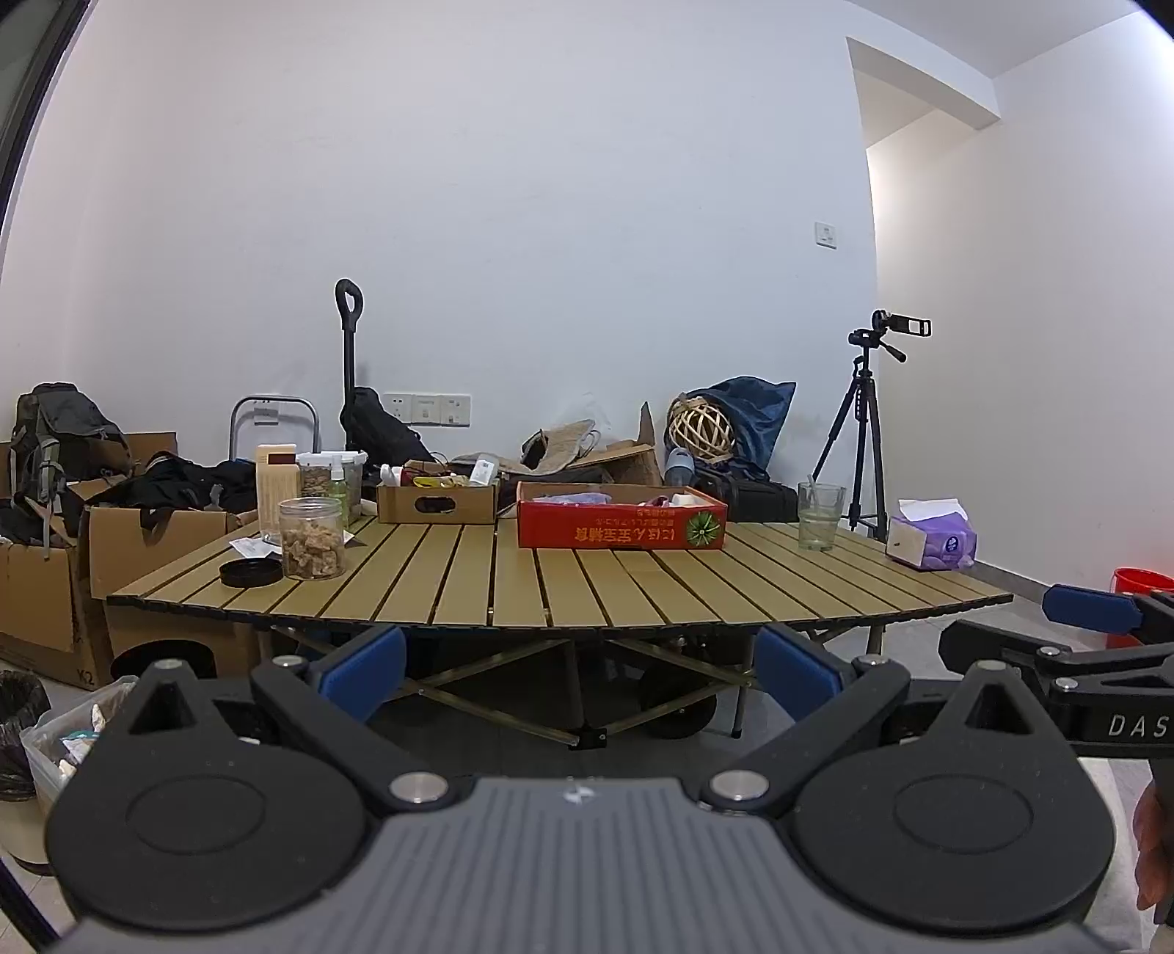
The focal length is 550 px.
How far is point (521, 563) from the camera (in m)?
0.741
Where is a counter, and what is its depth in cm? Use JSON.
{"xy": [513, 579], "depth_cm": 67.0}
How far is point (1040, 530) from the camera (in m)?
1.763
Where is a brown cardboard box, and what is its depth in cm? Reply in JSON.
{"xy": [436, 501], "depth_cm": 95.3}
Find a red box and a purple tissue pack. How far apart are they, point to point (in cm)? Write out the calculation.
Red box: pixel (621, 525), depth ≈ 82.3 cm
Purple tissue pack: pixel (932, 543), depth ≈ 70.8 cm
Offset in the image plane ≈ 47.6 cm
Depth offset = 82.3 - 70.8 = 11.5 cm
Total distance = √(offset in the image plane² + depth offset²) = √(47.6² + 11.5²) = 49.0 cm
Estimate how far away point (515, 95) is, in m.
1.409
